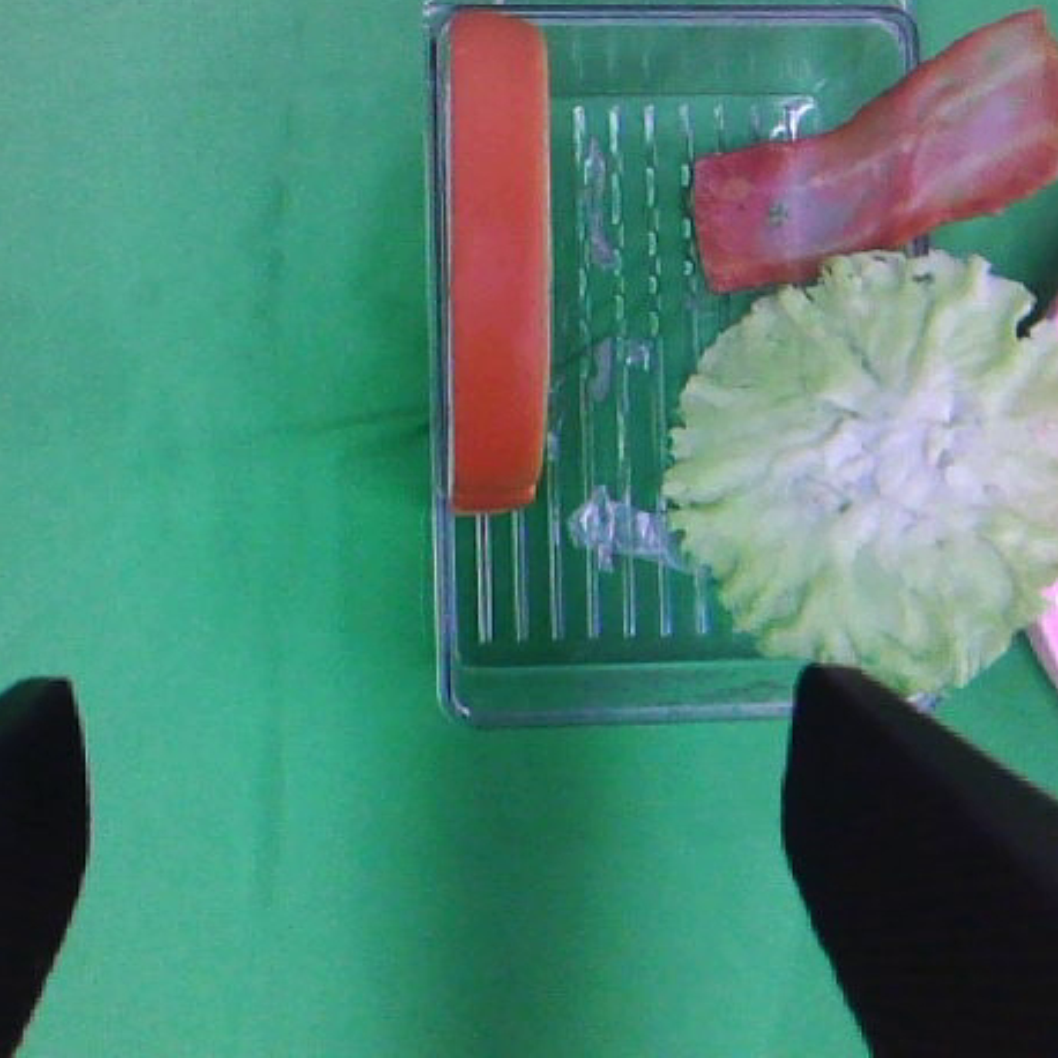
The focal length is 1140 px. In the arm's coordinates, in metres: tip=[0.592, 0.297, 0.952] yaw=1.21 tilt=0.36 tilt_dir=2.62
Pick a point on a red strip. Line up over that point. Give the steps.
Red strip: pixel (500, 252)
Spot straight below the gripper: (369, 552)
Gap right in the image ~ 0.021 m
Gap up in the image ~ 0.071 m
Image right, in the arm's axes = (cos(yaw), sin(yaw)) = (cos(1.21), sin(1.21)) = (0.353, 0.936)
Image up, in the arm's axes = (-sin(yaw), cos(yaw)) = (-0.936, 0.353)
Move = gap right * image right + gap up * image up = 0.021 * (0.353, 0.936) + 0.071 * (-0.936, 0.353) = (-0.059, 0.045) m
Goal = tip + move = (0.592, 0.297) + (-0.059, 0.045) = (0.533, 0.342) m
Distance to move = sqrt((-0.059)**2 + 0.045**2) = 0.074 m
Lined up already (within 0.02 m)? 0.074 >= 0.02, so no
